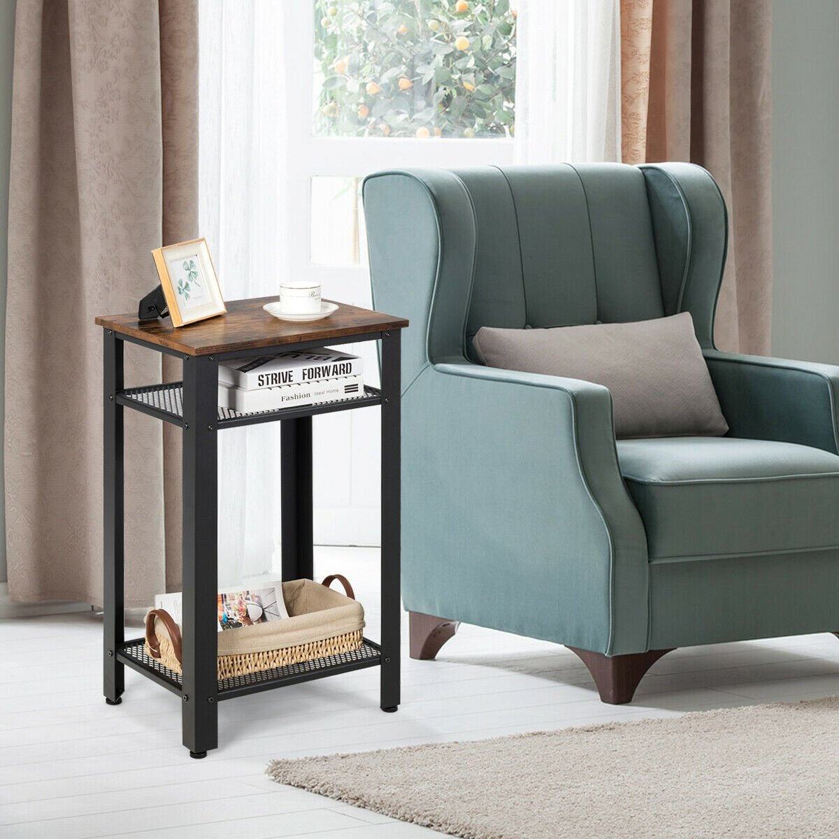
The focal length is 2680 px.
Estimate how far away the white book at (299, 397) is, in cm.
455.3
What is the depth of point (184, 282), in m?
4.671
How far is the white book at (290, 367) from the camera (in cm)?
457.9
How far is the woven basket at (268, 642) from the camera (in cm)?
479.9
